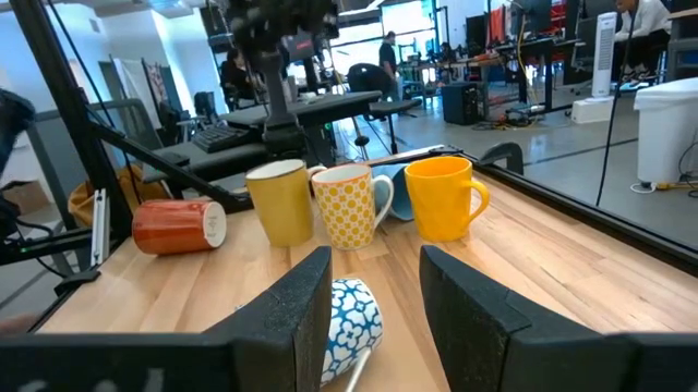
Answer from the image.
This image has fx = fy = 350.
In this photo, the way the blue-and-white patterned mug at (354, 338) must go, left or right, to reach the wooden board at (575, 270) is right.
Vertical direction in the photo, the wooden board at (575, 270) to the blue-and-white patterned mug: down.
